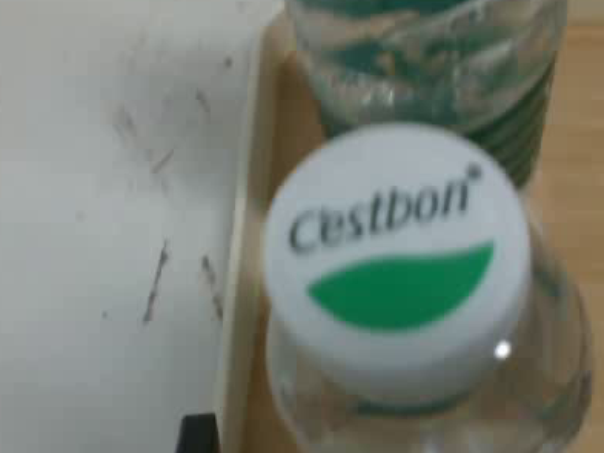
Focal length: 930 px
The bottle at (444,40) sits 0.18 m from the camera.
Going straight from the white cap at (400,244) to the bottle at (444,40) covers 0.08 m.
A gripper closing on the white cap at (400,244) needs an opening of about 0.03 m.
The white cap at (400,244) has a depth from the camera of 0.11 m.
